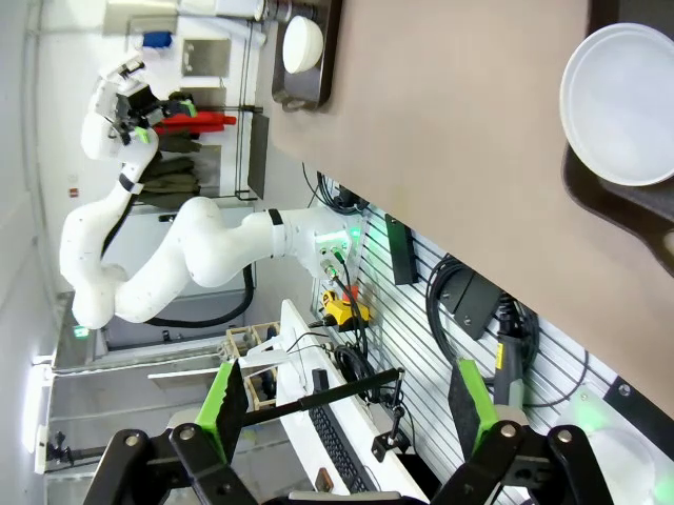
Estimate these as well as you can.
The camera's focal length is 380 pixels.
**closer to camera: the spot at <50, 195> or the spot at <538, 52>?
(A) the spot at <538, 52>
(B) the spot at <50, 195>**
A

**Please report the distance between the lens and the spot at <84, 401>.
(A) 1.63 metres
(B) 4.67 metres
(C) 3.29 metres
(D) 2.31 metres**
C

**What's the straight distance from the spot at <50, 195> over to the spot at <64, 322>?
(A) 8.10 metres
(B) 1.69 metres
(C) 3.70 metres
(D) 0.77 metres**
B

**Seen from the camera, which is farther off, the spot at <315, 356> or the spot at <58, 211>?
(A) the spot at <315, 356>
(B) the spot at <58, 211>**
B

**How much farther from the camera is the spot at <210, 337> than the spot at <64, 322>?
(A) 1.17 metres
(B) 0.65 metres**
A

